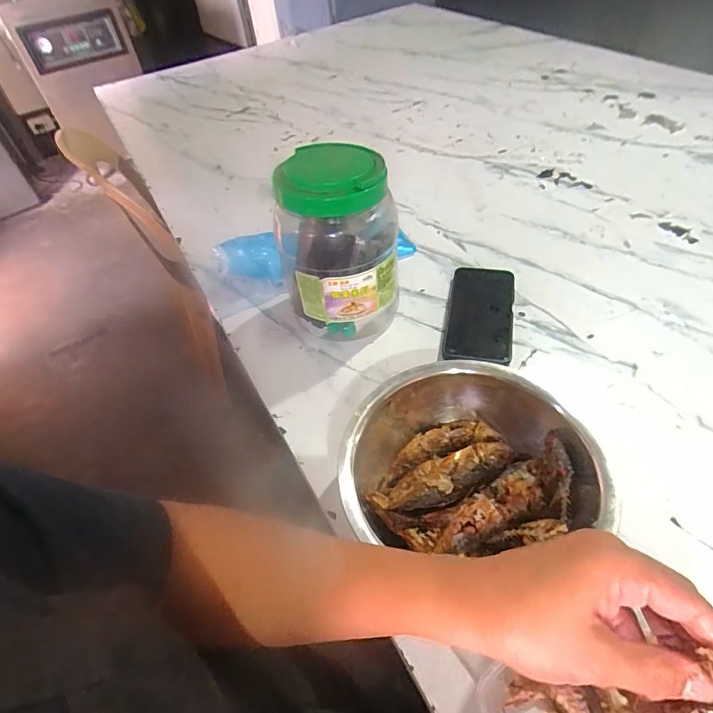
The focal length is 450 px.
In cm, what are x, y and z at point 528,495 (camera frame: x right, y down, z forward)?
(14.3, 11.5, 36.9)

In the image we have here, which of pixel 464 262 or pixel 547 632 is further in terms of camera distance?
pixel 464 262

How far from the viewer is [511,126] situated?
3.249 ft

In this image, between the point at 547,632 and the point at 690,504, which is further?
the point at 690,504

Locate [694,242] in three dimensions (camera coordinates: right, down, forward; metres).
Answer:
(0.491, -0.165, 0.648)

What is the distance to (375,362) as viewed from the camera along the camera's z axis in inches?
21.25

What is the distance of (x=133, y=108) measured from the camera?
4.228 ft

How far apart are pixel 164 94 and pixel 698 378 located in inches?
57.94

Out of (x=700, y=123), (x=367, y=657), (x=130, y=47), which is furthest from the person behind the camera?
(x=130, y=47)

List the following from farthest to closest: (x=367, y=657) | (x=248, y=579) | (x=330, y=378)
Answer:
(x=330, y=378)
(x=367, y=657)
(x=248, y=579)

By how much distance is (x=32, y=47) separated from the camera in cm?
201.8

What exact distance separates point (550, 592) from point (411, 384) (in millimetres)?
245

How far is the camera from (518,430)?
1.437 ft

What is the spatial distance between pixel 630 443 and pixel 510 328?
0.585 ft

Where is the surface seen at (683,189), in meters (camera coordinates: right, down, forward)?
(0.560, -0.286, 0.762)

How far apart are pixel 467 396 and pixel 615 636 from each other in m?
0.253

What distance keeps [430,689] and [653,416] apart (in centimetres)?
34.1

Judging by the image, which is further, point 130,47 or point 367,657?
point 130,47

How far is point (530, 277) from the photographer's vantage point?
620mm

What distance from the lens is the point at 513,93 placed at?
3.780 feet

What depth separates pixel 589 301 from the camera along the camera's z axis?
58.4 centimetres

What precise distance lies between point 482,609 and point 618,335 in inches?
17.18

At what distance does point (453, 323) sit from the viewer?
0.573 meters
